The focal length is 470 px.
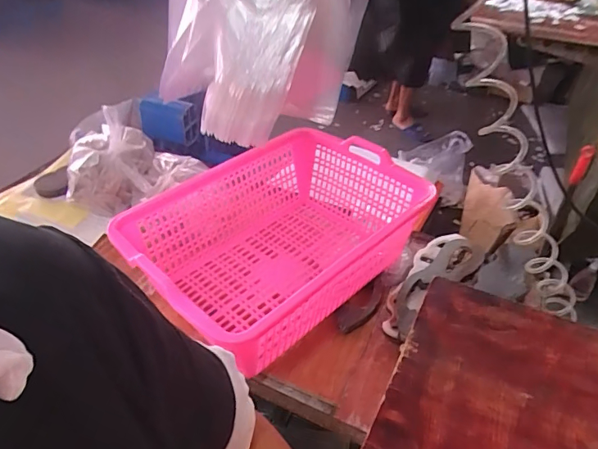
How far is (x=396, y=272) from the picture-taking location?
0.912 meters

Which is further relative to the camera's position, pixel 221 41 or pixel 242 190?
pixel 242 190

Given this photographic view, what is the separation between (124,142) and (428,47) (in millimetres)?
685

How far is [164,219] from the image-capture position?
34.81 inches

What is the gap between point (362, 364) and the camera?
806 millimetres

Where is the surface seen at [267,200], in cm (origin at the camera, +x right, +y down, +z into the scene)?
(-7.2, -5.5, 106.0)

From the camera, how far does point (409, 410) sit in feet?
1.721

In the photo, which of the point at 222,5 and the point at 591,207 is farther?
the point at 591,207

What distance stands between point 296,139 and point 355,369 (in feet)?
1.684

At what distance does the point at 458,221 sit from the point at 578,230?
21.88 inches

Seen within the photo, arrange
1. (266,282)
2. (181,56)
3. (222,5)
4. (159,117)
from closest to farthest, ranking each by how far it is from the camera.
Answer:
(222,5) < (181,56) < (266,282) < (159,117)

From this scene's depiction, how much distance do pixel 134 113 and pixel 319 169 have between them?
0.851m

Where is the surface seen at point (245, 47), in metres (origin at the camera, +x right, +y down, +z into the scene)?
(-0.077, -0.255, 0.671)

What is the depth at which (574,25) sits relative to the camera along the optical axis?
156.0 centimetres

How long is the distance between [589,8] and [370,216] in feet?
4.672

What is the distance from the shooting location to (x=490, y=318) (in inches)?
24.59

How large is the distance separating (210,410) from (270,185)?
0.782 metres

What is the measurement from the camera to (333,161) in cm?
102.5

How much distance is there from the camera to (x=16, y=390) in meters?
0.162

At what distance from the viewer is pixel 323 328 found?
0.862 metres

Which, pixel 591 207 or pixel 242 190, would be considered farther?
pixel 591 207

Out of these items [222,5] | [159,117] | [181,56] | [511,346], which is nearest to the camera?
[511,346]

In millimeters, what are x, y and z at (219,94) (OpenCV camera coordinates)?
(-122, -201, 720)
